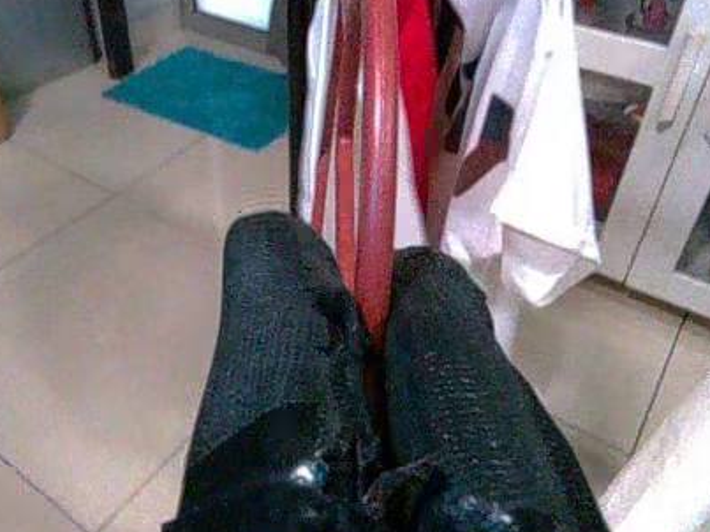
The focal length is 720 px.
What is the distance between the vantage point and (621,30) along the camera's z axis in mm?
1075

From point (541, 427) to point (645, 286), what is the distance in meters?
1.284

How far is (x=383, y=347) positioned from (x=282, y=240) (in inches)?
0.69

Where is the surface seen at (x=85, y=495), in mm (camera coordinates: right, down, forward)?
(-374, 316, 978)

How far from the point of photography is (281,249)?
0.083m

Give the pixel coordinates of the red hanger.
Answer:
(388, 55)

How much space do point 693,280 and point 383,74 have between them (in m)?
1.255

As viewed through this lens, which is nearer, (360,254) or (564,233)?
(360,254)

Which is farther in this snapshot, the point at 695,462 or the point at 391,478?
the point at 695,462

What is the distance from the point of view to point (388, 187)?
0.089 metres

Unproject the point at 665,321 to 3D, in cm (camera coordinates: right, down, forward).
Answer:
(53.3, 9.3, 128.4)

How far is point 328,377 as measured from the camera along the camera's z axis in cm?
6.5

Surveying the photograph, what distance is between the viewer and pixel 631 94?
43.27 inches

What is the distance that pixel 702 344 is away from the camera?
1.242 metres

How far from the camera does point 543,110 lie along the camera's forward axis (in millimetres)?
442

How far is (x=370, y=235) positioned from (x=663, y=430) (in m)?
0.465

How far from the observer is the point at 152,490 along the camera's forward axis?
3.245 feet

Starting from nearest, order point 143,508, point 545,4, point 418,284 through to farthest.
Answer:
point 418,284, point 545,4, point 143,508
